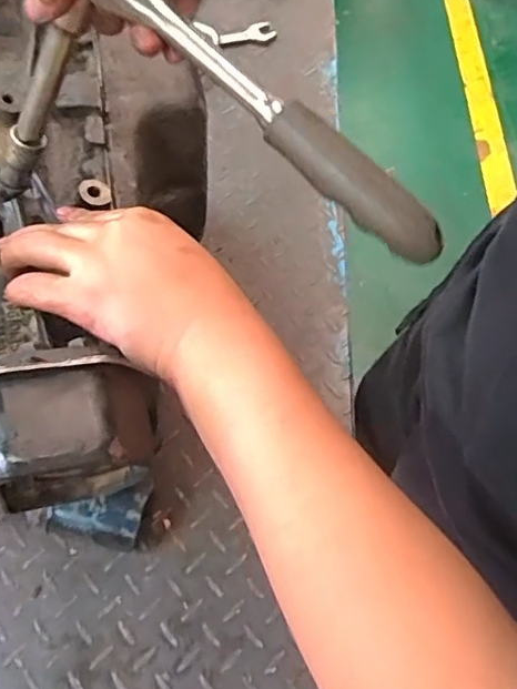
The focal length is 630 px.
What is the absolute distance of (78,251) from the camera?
0.33 meters

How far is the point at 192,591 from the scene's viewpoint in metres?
0.59

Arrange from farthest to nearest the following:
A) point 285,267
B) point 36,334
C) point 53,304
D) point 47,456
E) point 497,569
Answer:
point 285,267 > point 497,569 > point 36,334 > point 53,304 > point 47,456

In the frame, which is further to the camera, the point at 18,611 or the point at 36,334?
the point at 18,611

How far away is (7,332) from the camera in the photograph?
0.36m

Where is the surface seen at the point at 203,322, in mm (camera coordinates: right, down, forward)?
(-28, -11, 320)

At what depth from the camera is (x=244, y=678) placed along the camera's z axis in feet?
1.82

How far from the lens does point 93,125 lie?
48.9 cm

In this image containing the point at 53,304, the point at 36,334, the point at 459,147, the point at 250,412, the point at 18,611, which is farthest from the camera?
the point at 459,147

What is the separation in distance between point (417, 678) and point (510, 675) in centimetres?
3.3

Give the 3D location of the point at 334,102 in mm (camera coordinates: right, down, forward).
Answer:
(109, -346, 883)

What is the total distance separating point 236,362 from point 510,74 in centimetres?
194.0

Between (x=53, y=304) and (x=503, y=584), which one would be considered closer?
(x=53, y=304)

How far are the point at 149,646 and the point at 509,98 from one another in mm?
1839

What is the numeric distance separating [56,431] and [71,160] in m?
0.29

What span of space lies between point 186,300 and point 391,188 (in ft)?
0.39

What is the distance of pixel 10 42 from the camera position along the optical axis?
521mm

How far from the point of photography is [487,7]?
1.99 meters

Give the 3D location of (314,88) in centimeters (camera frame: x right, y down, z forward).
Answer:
(8.1, -36.9, 89.1)

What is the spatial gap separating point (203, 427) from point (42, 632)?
0.38 metres

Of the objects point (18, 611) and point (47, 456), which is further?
point (18, 611)

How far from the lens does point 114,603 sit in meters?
0.58

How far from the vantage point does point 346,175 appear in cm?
30.9
